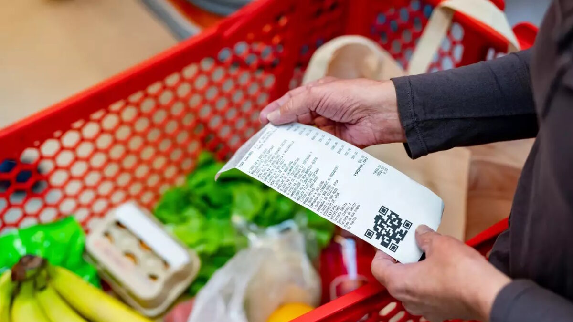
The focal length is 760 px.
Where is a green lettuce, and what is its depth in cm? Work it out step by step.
Position in the image: (217, 211)
Endpoints: (155, 211), (332, 224)
Size in pixels = √((332 - 155)² + (224 - 211)²) = 177 px
True size ≈ 25.4 cm
Distance = focal length · true size / size in pixels = 760 · 25.4 / 177 = 109.1 cm
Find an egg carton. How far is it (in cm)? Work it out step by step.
Position in the image: (140, 259)
Endpoints: (101, 221), (178, 296)
Size in pixels = √((178 - 101)² + (296 - 221)²) = 107 px
True size ≈ 14.1 cm
Distance = focal length · true size / size in pixels = 760 · 14.1 / 107 = 100.1 cm
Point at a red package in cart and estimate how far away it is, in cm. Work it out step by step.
Position in the image: (344, 265)
Endpoints: (328, 301), (357, 238)
Size in pixels = √((357 - 328)² + (301 - 238)²) = 69 px
True size ≈ 9.7 cm
Distance = focal length · true size / size in pixels = 760 · 9.7 / 69 = 106.8 cm
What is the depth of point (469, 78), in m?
0.79
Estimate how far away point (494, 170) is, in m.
1.02
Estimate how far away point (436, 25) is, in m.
0.97
